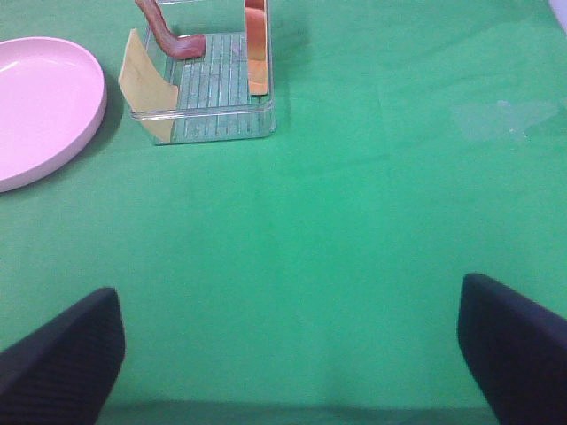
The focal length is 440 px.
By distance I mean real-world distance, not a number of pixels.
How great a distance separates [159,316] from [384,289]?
0.17 m

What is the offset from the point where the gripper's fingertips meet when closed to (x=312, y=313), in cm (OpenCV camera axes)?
(2.2, 5.7, 21.4)

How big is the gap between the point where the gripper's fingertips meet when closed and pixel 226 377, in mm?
220

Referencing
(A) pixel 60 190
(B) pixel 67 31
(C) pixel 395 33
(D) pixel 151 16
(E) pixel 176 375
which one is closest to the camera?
(E) pixel 176 375

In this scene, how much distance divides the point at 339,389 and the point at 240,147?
23.4 cm

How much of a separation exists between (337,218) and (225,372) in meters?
0.15

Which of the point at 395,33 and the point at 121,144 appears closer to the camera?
the point at 121,144

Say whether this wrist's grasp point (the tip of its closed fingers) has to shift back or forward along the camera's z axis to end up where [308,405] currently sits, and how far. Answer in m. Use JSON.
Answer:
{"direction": "forward", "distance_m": 0.180}

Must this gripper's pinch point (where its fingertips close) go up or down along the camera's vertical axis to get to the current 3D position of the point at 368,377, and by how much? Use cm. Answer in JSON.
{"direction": "down", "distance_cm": 9.4}

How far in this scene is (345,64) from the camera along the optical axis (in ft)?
1.60

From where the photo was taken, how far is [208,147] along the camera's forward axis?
0.43 metres

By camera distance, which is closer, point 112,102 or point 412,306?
point 412,306

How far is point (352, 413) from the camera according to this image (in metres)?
0.30

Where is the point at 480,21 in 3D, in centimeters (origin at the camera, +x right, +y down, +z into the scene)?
(22.6, -20.0, 51.2)

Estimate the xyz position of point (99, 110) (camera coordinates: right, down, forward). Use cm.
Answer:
(-18.1, -8.5, 44.1)

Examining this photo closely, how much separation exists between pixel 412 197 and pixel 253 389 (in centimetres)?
20.3

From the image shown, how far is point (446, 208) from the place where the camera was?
0.38m

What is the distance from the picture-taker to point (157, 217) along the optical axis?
0.39 m

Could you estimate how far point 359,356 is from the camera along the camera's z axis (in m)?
0.32

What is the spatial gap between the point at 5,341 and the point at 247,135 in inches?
10.36

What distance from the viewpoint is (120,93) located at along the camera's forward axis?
48.4 cm

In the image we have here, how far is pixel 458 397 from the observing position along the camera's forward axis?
0.975ft

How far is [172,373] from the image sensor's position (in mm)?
318

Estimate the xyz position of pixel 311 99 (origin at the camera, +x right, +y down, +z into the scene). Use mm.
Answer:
(29, -101, 461)

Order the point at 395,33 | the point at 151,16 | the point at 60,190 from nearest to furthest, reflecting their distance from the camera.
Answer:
the point at 60,190 < the point at 151,16 < the point at 395,33

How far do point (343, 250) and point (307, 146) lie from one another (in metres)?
0.12

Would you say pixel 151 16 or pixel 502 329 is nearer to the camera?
pixel 502 329
